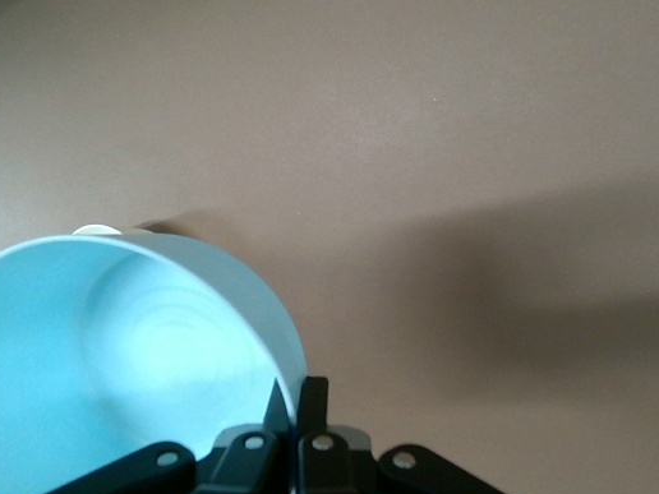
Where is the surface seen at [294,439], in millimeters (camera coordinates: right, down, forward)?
(-9, 50, 130)

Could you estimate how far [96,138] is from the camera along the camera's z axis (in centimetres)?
42.0

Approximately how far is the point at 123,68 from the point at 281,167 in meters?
0.166

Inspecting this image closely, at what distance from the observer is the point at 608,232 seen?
0.265m

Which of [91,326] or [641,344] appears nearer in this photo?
[91,326]

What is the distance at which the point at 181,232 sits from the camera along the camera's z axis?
39.7 cm

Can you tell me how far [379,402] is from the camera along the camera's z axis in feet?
1.137

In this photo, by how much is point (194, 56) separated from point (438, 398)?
11.71 inches

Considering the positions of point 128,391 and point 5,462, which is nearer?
point 5,462

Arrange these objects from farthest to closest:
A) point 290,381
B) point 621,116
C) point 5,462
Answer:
point 621,116 → point 5,462 → point 290,381

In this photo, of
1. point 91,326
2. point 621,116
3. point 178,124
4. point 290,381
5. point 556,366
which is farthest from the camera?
point 178,124

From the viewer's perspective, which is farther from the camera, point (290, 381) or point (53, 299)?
point (53, 299)

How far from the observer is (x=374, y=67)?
0.304 metres

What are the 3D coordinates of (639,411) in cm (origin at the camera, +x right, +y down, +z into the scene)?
(17.3, 9.2, 27.5)

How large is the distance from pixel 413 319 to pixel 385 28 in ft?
0.606

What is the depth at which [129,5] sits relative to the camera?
1.243ft

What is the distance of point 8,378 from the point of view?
0.163 meters

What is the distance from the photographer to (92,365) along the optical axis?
0.610ft

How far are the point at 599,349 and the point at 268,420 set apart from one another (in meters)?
0.223

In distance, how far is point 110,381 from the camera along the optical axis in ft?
0.617

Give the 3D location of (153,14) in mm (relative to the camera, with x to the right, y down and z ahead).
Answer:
(-134, -178, 371)

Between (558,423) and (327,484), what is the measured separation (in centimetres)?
24.6

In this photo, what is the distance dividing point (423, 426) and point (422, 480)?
0.810 feet
